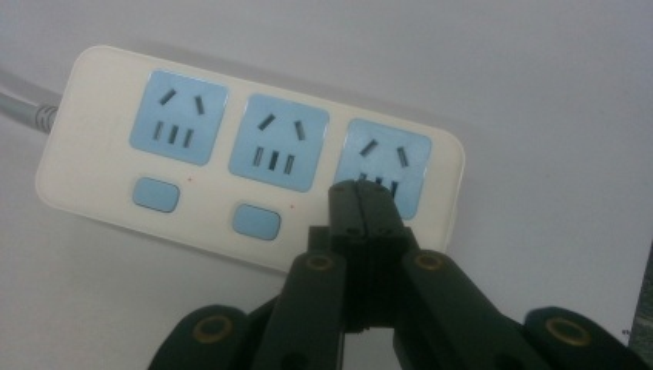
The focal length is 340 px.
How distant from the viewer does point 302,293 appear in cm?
6.2

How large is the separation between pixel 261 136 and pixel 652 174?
0.187 meters

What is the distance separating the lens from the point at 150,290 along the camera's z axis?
0.515ft

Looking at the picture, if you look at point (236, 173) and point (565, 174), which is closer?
point (236, 173)

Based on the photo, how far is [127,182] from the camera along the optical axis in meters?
0.132

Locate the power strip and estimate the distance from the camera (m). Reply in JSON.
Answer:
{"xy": [108, 131], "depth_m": 0.134}

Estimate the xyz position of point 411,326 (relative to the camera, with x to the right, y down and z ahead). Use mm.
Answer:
(17, 28, 67)

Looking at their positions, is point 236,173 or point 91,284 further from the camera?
point 91,284

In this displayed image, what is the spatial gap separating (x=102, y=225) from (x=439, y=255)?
0.158m

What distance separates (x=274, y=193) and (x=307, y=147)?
2.2 centimetres

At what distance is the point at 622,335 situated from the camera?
155mm

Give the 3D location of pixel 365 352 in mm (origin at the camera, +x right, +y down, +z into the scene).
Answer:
(18, 77, 154)

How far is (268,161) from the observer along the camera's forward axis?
0.432 ft

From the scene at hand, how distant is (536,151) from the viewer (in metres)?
0.163

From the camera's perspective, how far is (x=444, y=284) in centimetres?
6.4

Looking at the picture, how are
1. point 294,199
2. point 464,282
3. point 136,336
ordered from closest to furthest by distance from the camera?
point 464,282 < point 294,199 < point 136,336

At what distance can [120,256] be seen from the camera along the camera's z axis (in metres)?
0.158

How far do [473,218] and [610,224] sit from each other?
2.61 inches
